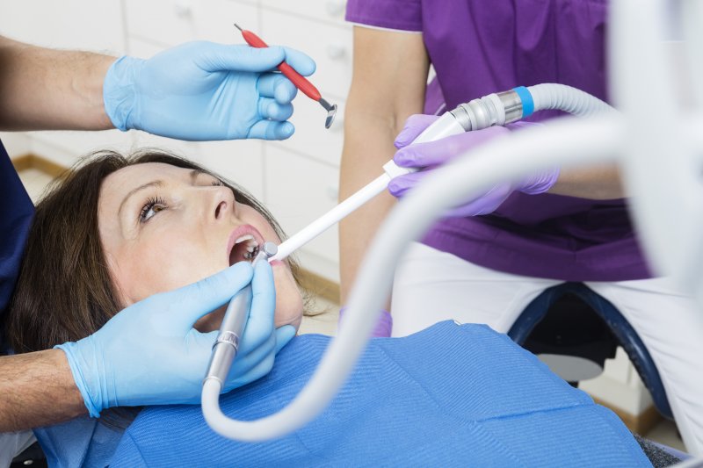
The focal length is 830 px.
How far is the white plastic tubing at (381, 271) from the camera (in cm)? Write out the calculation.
Edge pixels: (222, 434), (595, 115)
Real size ≈ 25.0 cm
Apparent size = √((595 - 222)² + (434 - 115)²) = 491 px
Depth = focal length · real size / apparent size = 830 · 25.0 / 491 = 42.3 cm
